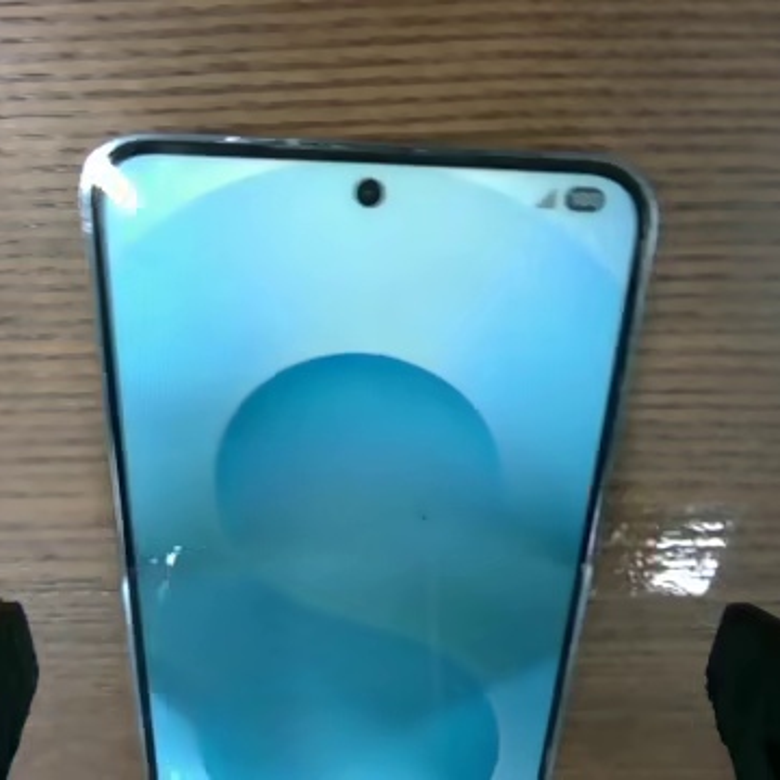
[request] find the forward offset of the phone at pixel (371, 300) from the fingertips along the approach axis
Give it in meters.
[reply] 0.016 metres.
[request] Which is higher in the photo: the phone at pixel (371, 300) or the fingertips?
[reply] The phone at pixel (371, 300).
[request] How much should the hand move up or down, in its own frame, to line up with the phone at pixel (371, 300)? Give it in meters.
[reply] Up: 0.043 metres.
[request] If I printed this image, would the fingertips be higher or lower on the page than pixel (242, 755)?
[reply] Higher.
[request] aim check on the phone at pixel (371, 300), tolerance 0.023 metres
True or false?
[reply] False.
